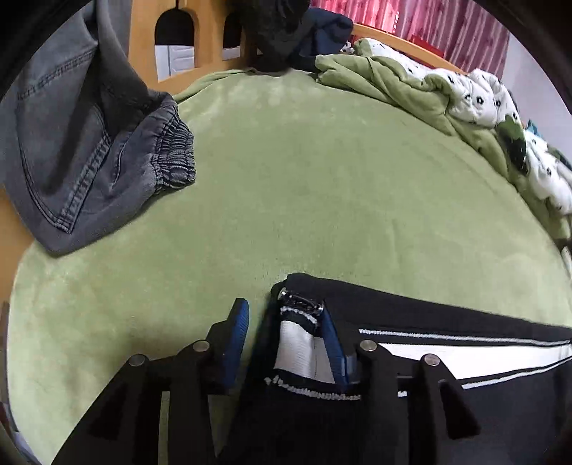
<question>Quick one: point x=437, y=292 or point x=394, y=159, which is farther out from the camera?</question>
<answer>Point x=394, y=159.</answer>
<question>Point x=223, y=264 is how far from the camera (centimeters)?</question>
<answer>Approximately 15.3 cm.</answer>
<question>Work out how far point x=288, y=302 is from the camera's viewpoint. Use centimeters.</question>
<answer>Approximately 11.8 cm.</answer>
